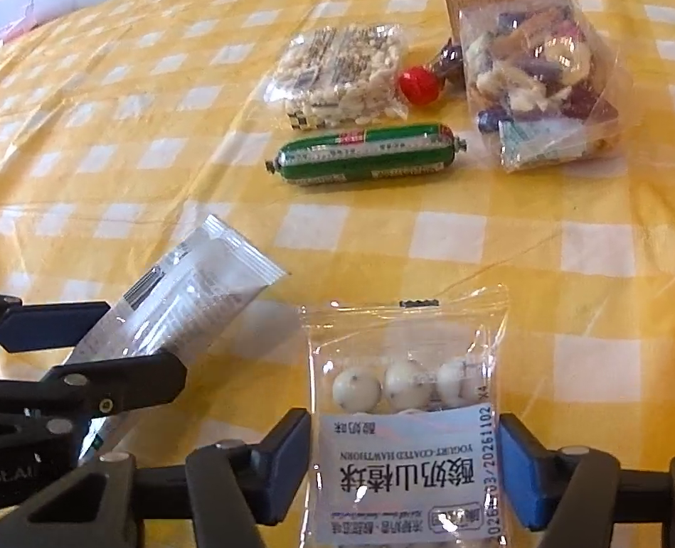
Find the depth of the spot at pixel 363,364.
A: 2.0 cm
B: 7.5 cm
C: 14.5 cm
D: 3.9 cm
C
So how far away from us is the spot at pixel 298,108 in this picture?
A: 27.6 cm
B: 17.7 cm
A
What depth does the camera see the spot at pixel 419,461 at?
A: 25.2 cm
B: 12.1 cm
B
Does the spot at pixel 98,50 or the spot at pixel 260,468 sit farther from the camera?
A: the spot at pixel 260,468
B: the spot at pixel 98,50
B
What's the depth of the spot at pixel 341,266 in this frame?
A: 7.9 cm
B: 11.2 cm
C: 15.9 cm
D: 22.5 cm
D
Estimate the distance between the camera and the spot at pixel 541,340.
A: 3.9 cm
B: 10.8 cm
C: 18.0 cm
D: 6.5 cm
C
